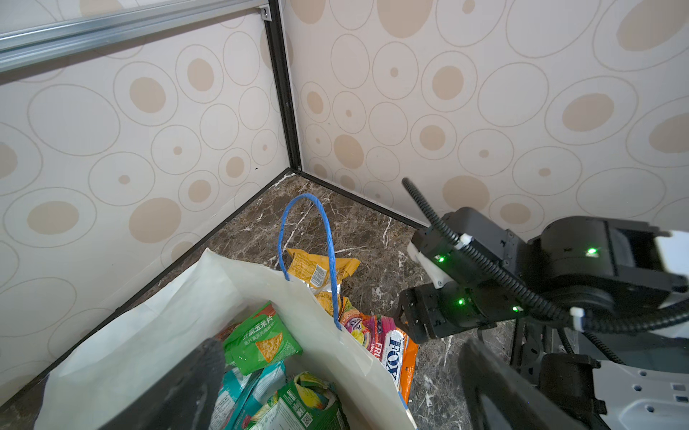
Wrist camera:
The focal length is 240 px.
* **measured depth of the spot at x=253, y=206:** 71 cm
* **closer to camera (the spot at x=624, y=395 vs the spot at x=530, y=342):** the spot at x=624, y=395
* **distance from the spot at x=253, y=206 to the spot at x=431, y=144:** 51 cm
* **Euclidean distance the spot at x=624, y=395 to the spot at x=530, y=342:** 20 cm
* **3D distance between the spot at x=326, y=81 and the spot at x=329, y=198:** 30 cm
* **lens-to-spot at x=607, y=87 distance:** 36 cm
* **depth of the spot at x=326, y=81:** 62 cm
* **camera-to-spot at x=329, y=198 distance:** 73 cm
